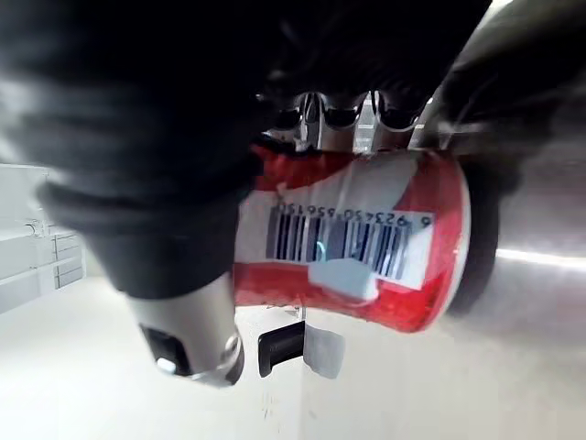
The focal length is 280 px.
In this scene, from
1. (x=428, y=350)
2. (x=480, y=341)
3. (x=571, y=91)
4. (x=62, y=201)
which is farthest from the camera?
(x=428, y=350)

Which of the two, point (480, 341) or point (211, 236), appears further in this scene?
point (480, 341)

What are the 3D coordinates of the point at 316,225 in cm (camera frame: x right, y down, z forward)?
(1.0, -0.2, 9.0)

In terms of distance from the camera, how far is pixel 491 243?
0.304ft

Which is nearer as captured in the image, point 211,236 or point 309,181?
point 211,236

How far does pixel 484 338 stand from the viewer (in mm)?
98

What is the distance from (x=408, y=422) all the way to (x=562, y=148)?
0.14 m

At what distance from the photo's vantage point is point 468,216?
8.0 cm

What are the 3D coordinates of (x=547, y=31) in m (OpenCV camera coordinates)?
(0.077, -0.059, 0.078)

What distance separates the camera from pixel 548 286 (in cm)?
7.7

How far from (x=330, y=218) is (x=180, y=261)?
0.158ft

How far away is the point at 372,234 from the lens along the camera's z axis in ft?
0.28

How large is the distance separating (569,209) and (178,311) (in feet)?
0.34

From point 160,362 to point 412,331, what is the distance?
0.08 m

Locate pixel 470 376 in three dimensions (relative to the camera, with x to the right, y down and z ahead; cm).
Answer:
(7.0, 5.5, 10.5)

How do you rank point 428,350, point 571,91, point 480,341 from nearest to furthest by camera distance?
1. point 571,91
2. point 480,341
3. point 428,350

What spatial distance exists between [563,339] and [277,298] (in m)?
0.08

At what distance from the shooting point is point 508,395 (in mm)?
89

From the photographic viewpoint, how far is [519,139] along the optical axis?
0.09 meters

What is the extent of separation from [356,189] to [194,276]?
0.185 feet

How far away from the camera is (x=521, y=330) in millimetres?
85

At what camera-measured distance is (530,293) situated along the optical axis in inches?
3.20

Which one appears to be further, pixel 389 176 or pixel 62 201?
pixel 389 176
